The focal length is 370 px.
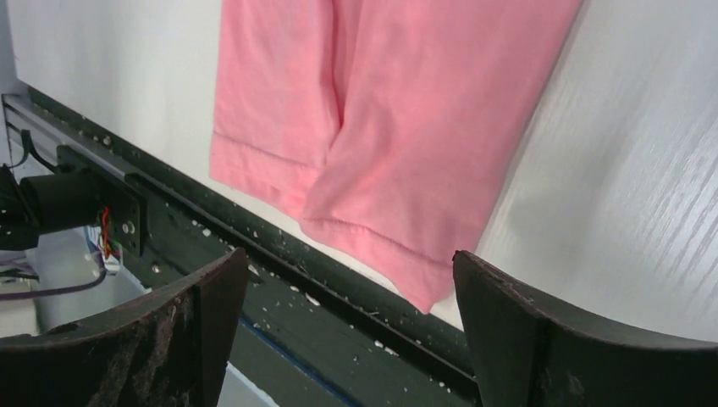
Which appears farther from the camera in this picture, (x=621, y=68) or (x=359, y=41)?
(x=359, y=41)

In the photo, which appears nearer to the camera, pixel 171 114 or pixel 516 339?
pixel 516 339

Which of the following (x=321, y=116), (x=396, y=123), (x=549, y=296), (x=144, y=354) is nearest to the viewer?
(x=144, y=354)

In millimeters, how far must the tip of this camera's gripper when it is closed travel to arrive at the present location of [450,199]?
71

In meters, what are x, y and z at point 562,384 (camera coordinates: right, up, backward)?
(0.039, -0.035, -0.070)

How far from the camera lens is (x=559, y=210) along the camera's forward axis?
16.4 cm

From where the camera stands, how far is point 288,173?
9.89 inches

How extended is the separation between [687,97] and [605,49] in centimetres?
3.4

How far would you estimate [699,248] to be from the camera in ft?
0.459

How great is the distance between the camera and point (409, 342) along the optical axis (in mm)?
235

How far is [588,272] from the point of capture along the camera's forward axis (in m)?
0.163

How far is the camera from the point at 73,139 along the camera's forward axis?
446mm

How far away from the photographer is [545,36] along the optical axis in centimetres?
15.3

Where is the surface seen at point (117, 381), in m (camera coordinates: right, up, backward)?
(-0.045, -0.032, -0.067)

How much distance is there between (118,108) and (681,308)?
46.0 cm

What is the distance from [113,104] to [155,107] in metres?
0.081

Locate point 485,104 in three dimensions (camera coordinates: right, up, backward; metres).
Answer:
(0.060, 0.048, -0.172)

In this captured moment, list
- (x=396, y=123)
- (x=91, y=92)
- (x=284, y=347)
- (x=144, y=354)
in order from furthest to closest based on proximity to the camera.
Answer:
(x=91, y=92), (x=284, y=347), (x=396, y=123), (x=144, y=354)

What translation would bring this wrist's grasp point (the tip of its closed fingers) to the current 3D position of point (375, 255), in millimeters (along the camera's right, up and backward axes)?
(13, -9, -68)

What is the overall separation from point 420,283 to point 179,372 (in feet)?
0.446

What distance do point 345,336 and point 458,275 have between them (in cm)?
14.1

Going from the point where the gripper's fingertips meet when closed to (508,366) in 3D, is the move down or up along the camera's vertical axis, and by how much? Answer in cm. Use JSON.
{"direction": "down", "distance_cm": 2.2}

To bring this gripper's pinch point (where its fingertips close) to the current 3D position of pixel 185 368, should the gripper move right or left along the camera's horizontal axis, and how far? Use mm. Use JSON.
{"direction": "left", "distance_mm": 41}

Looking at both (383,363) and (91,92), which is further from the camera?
(91,92)

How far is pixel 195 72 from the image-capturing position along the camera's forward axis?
0.950 ft

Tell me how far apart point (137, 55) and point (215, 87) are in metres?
0.120

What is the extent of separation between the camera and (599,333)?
0.067 m
